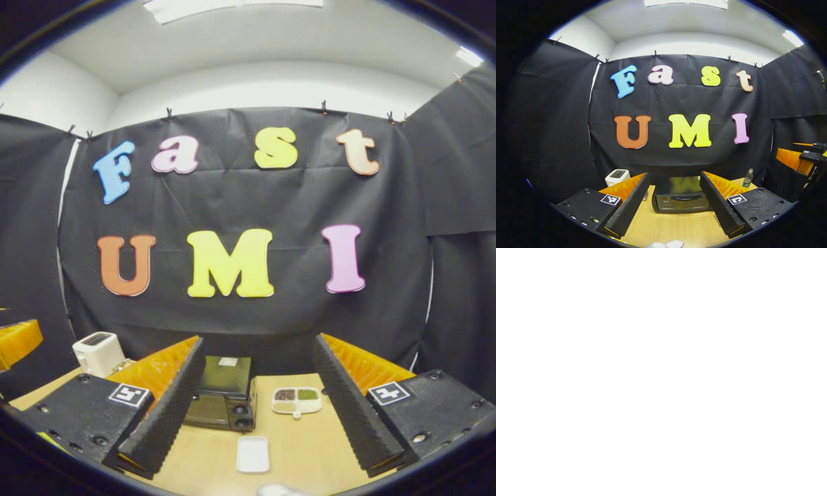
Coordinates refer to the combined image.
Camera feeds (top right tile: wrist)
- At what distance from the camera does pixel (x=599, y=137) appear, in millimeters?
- roughly 869 millimeters
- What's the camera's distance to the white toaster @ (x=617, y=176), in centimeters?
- roughly 62.7 centimeters
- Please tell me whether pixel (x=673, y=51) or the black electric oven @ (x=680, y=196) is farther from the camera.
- pixel (x=673, y=51)
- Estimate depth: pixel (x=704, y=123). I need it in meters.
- roughly 0.875 meters
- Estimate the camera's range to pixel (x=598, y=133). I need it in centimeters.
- roughly 87.1 centimeters
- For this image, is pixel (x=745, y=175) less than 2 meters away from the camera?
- yes
